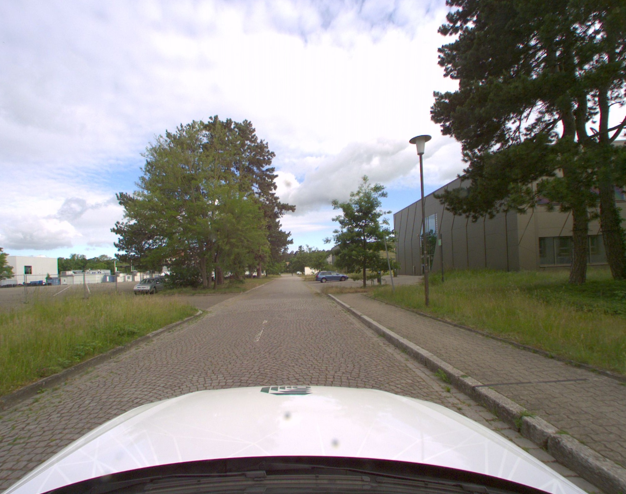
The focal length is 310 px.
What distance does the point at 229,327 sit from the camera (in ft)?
27.9

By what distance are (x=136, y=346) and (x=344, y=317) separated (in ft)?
20.8

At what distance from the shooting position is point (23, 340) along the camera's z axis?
4.88m

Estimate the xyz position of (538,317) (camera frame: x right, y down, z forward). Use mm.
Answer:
(4683, 1490, 6882)

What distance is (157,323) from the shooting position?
8.91 metres

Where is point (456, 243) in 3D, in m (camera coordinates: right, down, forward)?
(14.68, -0.23, 33.70)

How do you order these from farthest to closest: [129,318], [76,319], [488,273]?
[488,273], [129,318], [76,319]

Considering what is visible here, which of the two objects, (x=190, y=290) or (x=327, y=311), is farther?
(x=190, y=290)

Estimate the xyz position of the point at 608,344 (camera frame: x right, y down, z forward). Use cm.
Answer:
(412, 138, 469)

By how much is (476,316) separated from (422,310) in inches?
76.8

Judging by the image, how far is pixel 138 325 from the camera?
26.8ft

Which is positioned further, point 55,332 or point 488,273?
point 488,273

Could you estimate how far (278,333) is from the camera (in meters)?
7.41

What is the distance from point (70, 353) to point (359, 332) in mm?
6369

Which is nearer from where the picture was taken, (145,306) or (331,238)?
(145,306)

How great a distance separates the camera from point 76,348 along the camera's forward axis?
18.0 ft

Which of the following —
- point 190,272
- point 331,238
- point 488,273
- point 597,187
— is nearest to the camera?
point 597,187

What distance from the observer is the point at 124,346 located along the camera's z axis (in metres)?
6.51

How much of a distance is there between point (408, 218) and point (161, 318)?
4201cm

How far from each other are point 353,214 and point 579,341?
16.9 metres

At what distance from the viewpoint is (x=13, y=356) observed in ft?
15.1

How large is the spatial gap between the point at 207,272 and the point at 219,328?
2046 cm

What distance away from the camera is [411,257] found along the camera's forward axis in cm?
4558
